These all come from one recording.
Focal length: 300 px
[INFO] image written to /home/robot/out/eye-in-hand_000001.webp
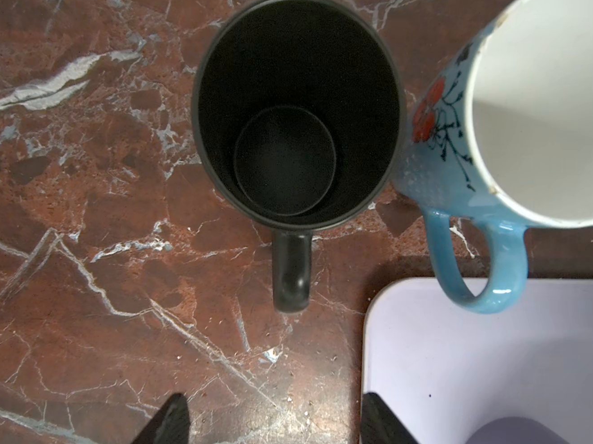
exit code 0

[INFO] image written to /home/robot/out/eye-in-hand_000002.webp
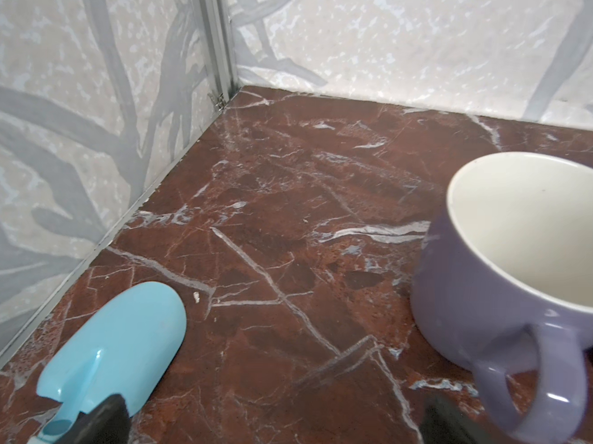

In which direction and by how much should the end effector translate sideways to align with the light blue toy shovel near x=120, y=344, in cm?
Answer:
Left 9.2cm
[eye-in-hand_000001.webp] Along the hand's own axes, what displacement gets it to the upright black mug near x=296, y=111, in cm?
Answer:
Right 1.7cm, then up 6.9cm, then forward 15.2cm
